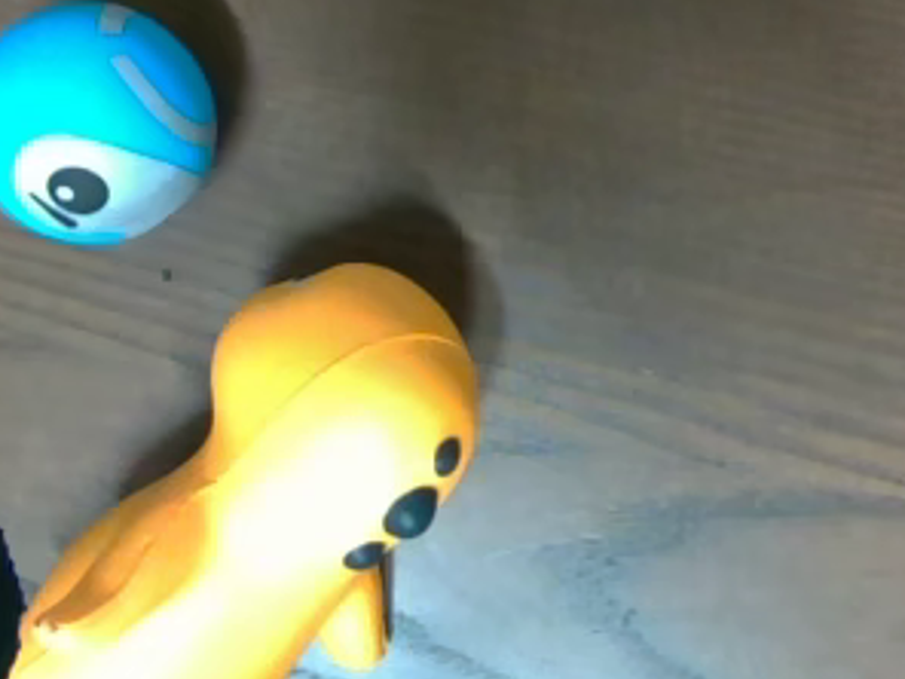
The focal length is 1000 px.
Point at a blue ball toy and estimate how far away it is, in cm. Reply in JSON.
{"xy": [84, 102], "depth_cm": 21.9}
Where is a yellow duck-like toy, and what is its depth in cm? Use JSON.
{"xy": [221, 573], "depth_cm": 21.0}
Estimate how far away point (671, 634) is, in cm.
27.4
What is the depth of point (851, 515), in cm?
27.3
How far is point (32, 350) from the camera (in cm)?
27.6
